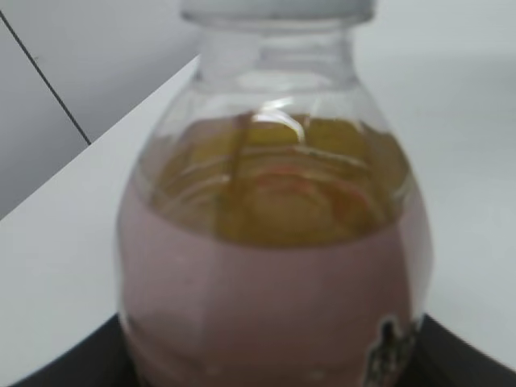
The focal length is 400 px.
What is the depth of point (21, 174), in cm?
49.2
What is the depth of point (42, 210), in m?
0.41
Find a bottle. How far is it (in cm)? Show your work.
Position in the image: (253, 164)
Edges: (125, 193), (420, 193)
Apparent size = 420 − 125 = 295 px
Actual size ≈ 26.9 cm
Depth = focal length × actual size / apparent size = 400 × 26.9 / 295 = 36.5 cm
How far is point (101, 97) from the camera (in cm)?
55.6
